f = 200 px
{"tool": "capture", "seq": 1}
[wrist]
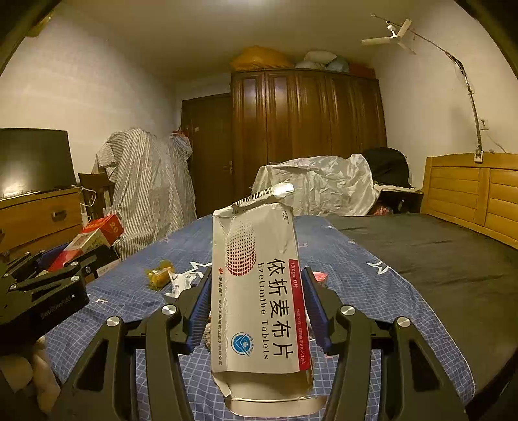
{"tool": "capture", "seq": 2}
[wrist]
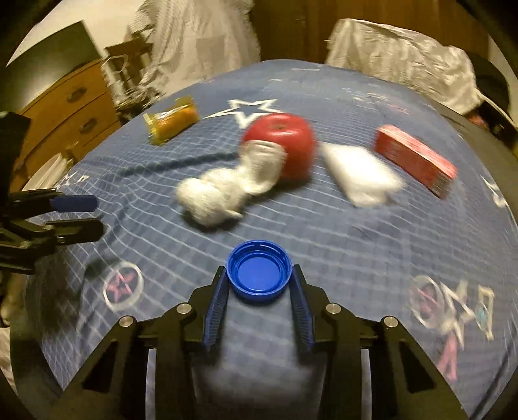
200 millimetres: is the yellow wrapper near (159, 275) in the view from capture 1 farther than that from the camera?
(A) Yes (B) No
(A)

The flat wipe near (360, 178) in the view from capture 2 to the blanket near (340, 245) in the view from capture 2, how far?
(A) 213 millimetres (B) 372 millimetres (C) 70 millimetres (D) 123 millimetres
(C)

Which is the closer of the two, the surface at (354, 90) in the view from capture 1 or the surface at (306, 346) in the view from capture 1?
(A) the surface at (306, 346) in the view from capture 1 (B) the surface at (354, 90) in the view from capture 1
(A)

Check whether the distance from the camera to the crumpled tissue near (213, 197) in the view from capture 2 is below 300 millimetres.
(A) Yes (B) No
(A)

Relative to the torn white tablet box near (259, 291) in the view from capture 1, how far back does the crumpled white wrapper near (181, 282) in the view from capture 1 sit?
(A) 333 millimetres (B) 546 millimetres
(A)

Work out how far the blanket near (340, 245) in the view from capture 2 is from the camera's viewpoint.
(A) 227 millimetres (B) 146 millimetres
(B)

